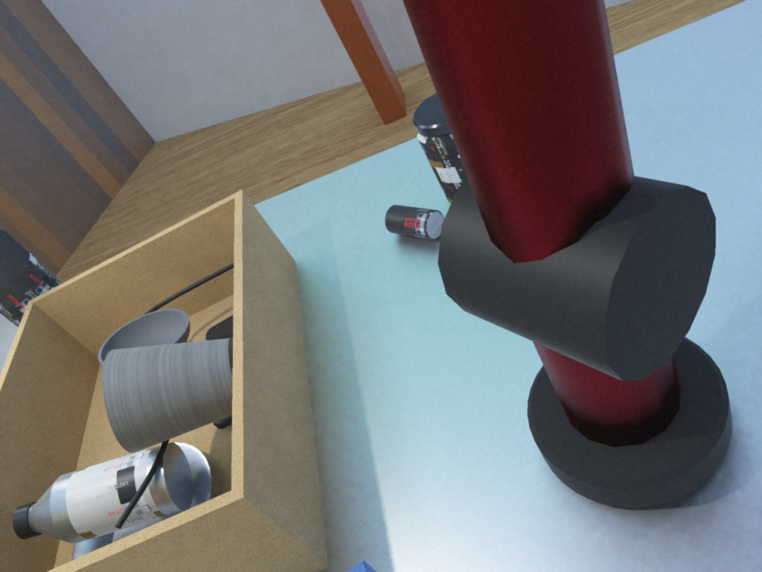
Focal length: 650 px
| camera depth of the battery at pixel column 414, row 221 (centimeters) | 71.4 |
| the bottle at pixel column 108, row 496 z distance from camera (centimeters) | 56.1 |
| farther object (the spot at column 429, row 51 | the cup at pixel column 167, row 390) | cup at pixel column 167, row 390 |
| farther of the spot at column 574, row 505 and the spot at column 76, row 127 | spot at column 76, row 127 |
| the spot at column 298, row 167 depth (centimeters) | 291.2 |
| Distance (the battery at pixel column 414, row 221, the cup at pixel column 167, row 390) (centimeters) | 32.0 |
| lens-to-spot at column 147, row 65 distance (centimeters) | 350.1 |
